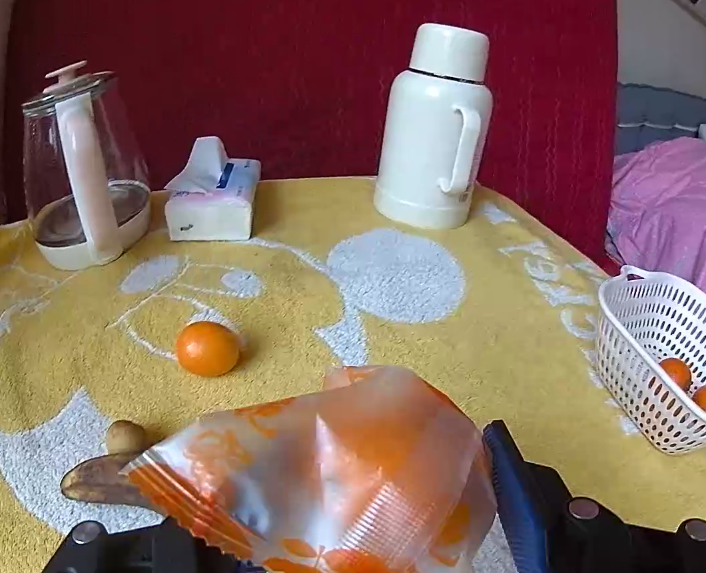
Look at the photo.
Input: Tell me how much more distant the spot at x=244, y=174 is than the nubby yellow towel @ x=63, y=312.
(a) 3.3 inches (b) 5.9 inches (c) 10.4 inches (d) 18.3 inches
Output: b
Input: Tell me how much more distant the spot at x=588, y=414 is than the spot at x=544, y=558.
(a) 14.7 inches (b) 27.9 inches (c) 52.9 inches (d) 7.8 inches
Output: d
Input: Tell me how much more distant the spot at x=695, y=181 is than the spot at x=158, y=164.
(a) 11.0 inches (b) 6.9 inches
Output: b
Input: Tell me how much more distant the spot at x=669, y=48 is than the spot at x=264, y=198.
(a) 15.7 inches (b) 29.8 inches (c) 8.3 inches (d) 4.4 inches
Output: b
